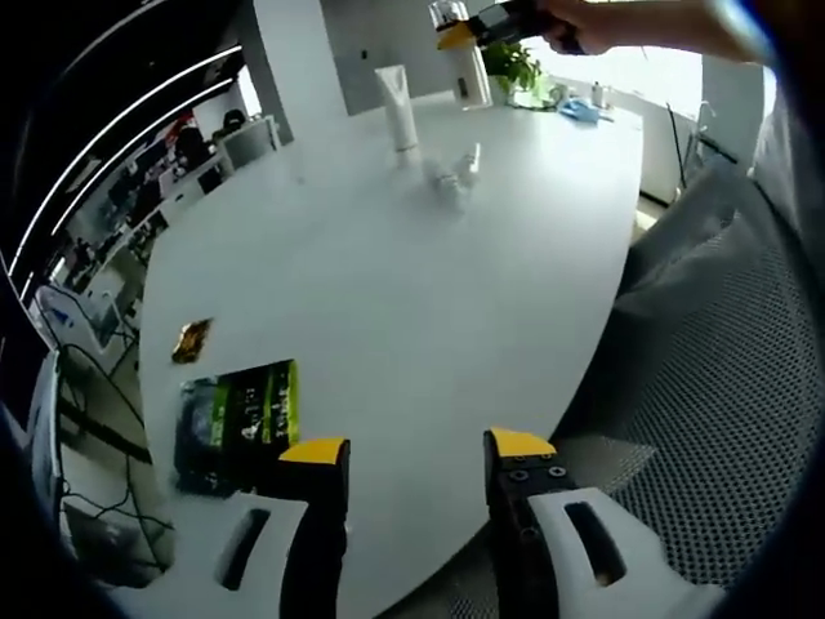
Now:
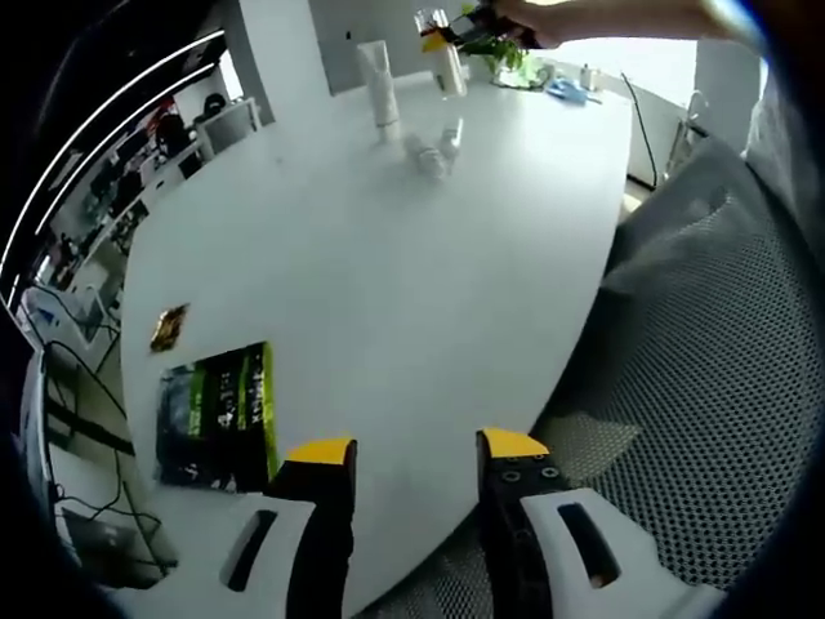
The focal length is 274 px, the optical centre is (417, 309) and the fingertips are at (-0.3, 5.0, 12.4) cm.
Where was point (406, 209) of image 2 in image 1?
[424, 233]
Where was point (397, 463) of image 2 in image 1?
[414, 475]
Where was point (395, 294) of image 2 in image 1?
[415, 316]
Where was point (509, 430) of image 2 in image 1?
[518, 431]
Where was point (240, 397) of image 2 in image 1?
[265, 412]
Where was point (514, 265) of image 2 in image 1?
[530, 287]
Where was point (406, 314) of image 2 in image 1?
[426, 334]
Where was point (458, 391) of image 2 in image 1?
[474, 405]
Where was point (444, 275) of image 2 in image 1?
[462, 298]
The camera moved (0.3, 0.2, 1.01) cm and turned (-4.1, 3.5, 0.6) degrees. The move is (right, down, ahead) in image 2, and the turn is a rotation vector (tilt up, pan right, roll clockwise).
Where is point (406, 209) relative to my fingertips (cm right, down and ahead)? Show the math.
Match in image 1: (424, 233)
Lens distortion: small
Corrected for the turn = (424, 233) rotated by (4.1, -3.5, -0.6) degrees = (406, 211)
Parallax in y = 211 - 209 = 2 px, too small to triangulate
Estimated depth ≈ 27.0 cm
Right of the camera ≈ -1.1 cm
Down from the camera ≈ -10.3 cm
Offset = (right, down, depth) - fingertips = (-1.1, -10.3, 27.0) - (-0.3, 5.0, 12.4) = (-0.8, -15.3, 14.6) cm
Between the fingers? no
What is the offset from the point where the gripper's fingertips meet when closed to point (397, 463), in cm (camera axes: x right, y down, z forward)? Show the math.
Match in image 1: (414, 475)
Lens distortion: too large to triangulate
Estimated depth ≈ 13.9 cm
Right of the camera ≈ -1.1 cm
Down from the camera ≈ 8.8 cm
Offset = (right, down, depth) - fingertips = (-1.1, 8.8, 13.9) - (-0.3, 5.0, 12.4) = (-0.8, 3.8, 1.5) cm
Between the fingers? no
